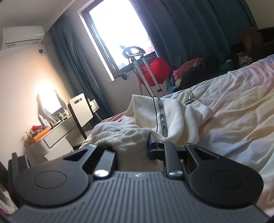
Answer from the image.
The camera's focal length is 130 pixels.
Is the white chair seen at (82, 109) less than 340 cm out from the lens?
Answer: yes
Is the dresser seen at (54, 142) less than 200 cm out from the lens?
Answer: yes
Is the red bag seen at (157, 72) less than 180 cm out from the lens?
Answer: yes
